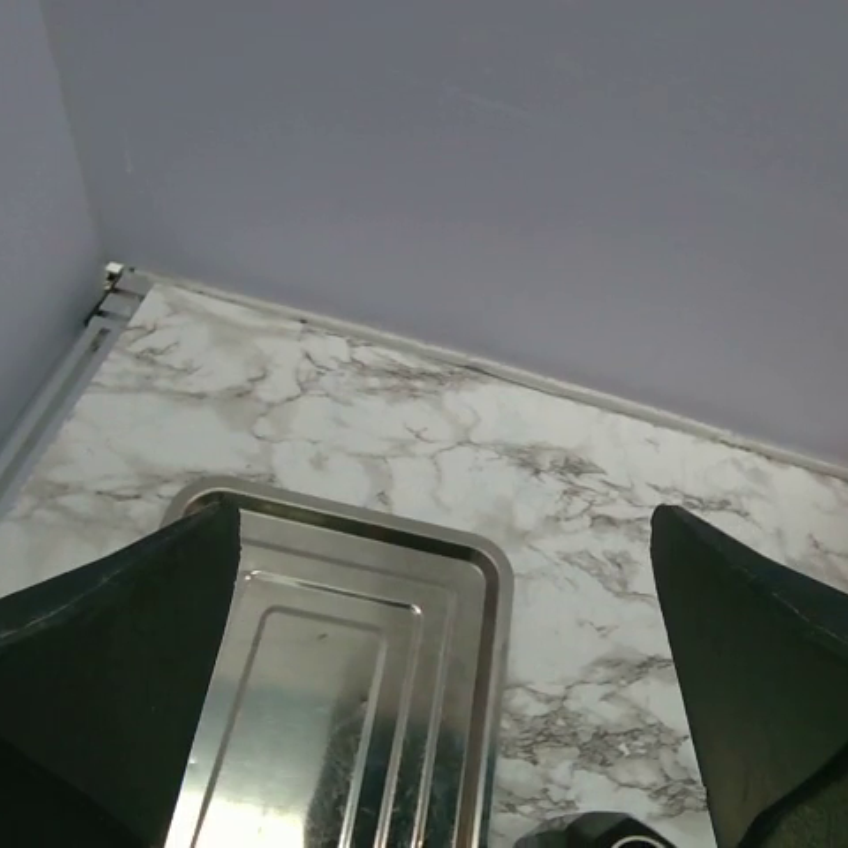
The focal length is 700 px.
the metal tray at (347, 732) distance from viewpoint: 45.1 cm.
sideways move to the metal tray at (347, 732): Left: 7.7 cm.
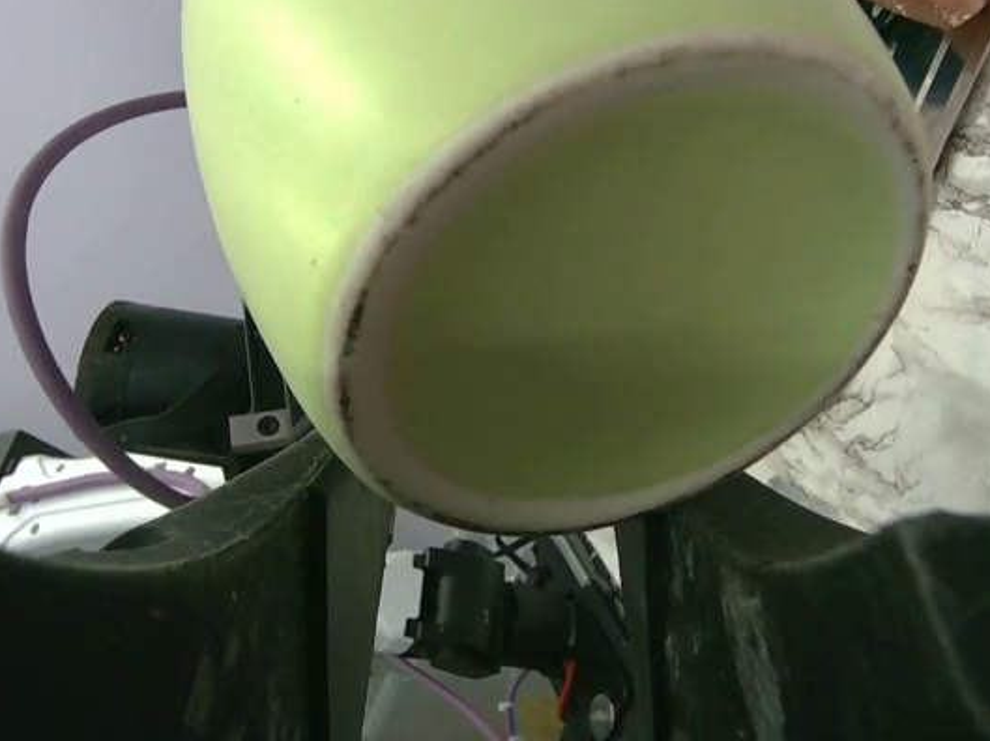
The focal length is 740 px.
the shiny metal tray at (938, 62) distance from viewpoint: 45.9 cm.
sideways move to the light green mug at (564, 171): Right: 0.8 cm.
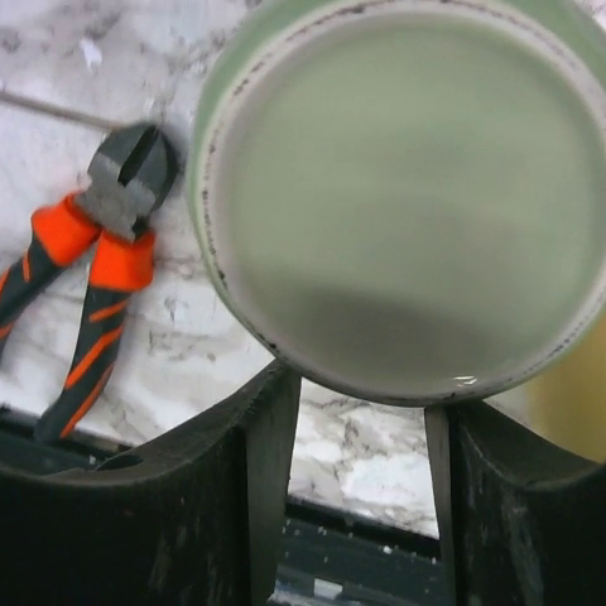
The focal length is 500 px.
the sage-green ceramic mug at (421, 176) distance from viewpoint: 9.7 cm.
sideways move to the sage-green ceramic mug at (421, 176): Right: 1.4 cm.
